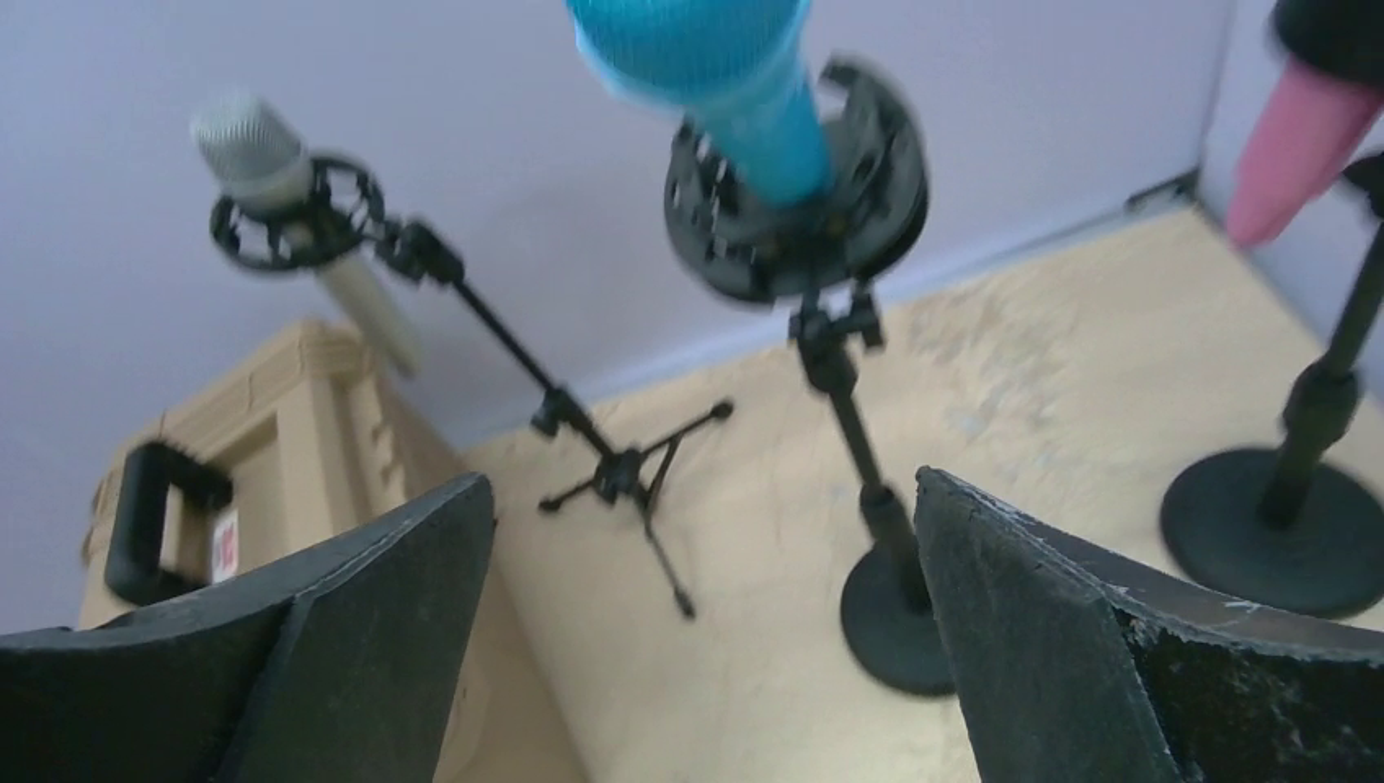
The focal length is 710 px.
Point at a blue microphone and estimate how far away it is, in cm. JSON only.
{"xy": [699, 56], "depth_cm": 13.0}
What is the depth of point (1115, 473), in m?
0.47
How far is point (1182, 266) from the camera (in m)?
0.55
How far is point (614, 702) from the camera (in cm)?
50.8
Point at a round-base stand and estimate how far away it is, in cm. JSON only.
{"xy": [891, 632], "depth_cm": 44.5}
